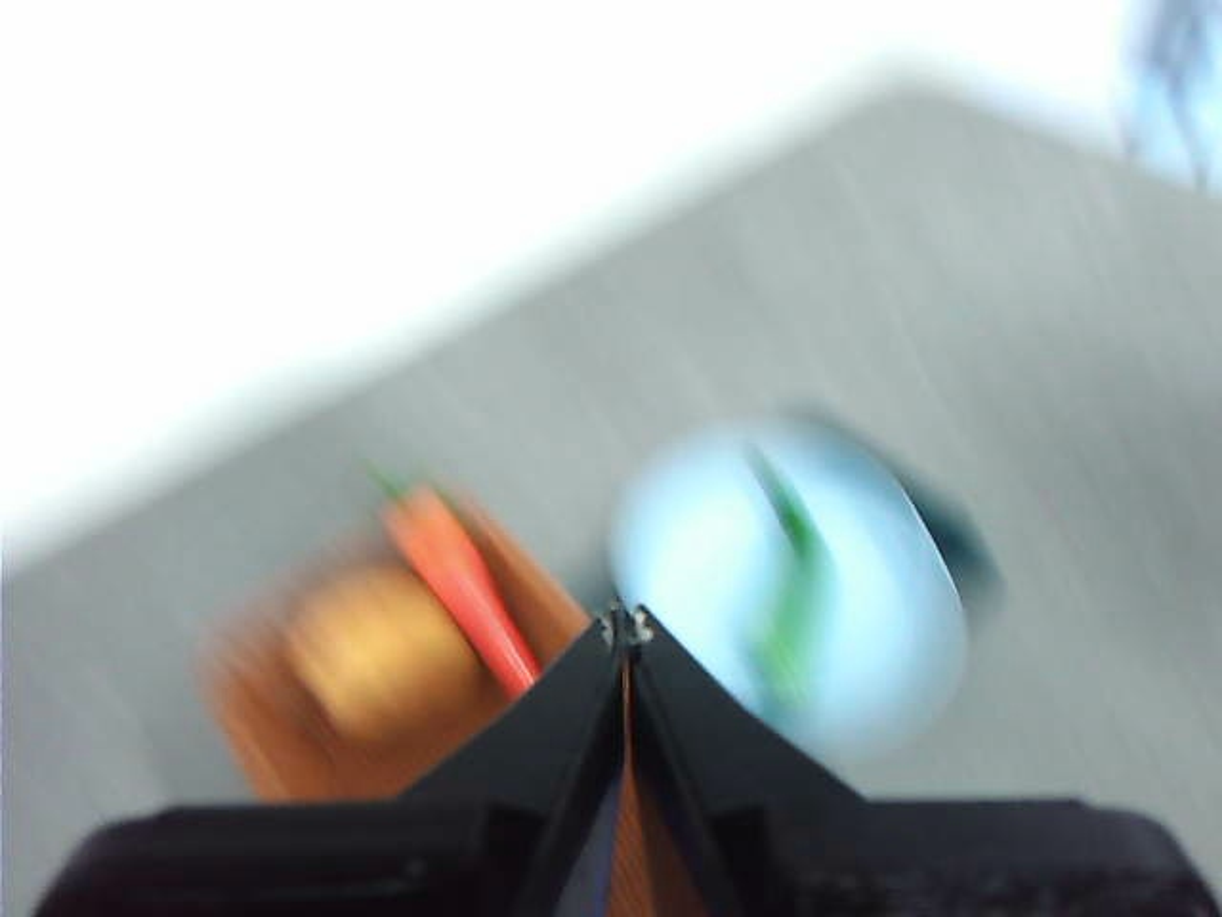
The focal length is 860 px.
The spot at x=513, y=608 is 4.1 cm above the tabletop.
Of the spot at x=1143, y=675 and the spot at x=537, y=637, the spot at x=537, y=637 is higher.
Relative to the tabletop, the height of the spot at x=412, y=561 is 6.8 cm.
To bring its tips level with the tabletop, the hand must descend 38.6 cm.
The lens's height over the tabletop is 50.4 cm.
